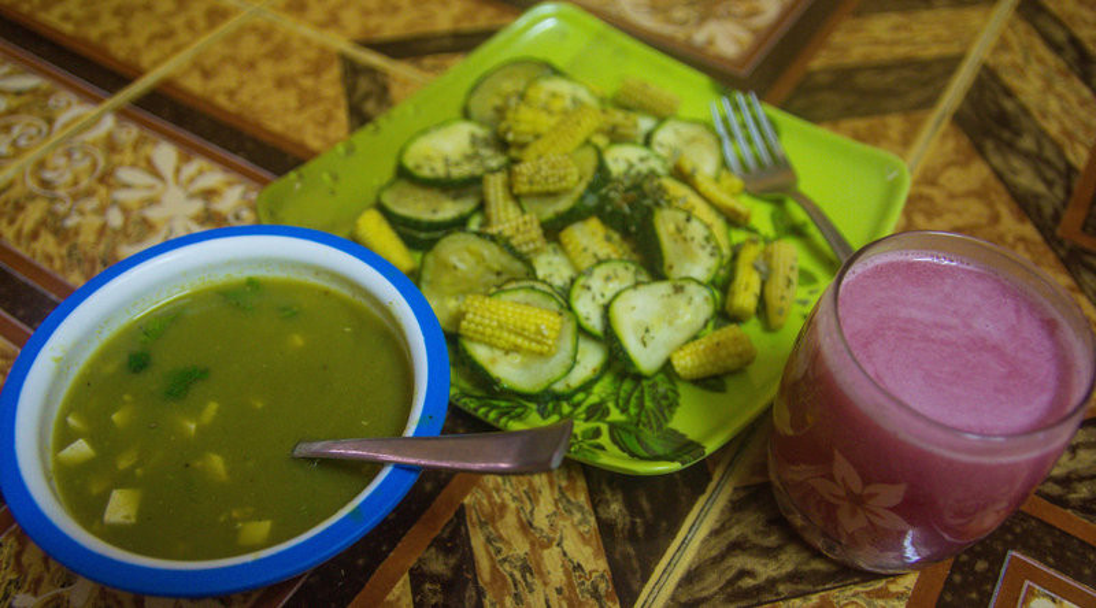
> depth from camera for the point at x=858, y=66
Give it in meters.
approx. 0.501 metres
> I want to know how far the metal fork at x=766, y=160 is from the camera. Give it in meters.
approx. 0.420 metres
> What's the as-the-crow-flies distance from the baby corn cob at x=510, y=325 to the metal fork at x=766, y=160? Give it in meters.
approx. 0.157 metres
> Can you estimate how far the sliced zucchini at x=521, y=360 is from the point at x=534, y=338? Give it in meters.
approx. 0.010 metres
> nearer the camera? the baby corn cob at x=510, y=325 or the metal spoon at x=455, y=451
the metal spoon
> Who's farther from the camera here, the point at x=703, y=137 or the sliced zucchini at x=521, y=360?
the point at x=703, y=137
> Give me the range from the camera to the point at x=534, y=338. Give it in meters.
approx. 0.338 metres
